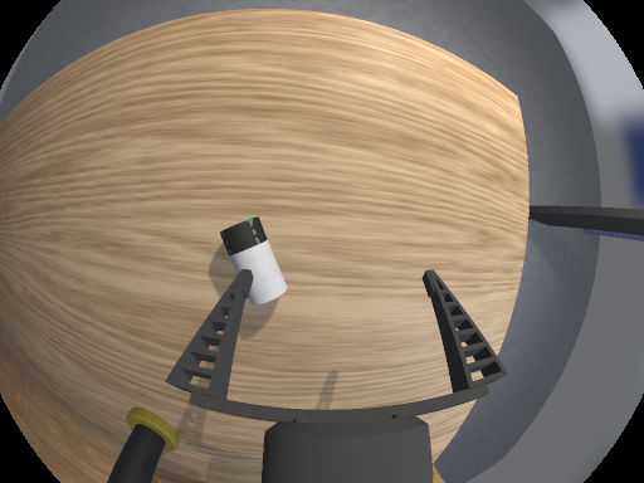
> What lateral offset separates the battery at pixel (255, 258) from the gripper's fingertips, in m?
0.058 m left, more or less.
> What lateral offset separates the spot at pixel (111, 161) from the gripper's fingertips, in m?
0.236 m left, more or less.
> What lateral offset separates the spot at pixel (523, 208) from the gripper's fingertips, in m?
0.284 m right, more or less.
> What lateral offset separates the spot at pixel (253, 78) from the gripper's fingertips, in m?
0.077 m left, more or less.
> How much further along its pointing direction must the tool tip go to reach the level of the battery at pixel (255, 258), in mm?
Approximately 24 mm.
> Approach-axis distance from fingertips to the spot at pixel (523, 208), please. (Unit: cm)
About 12.4 cm, forward only.
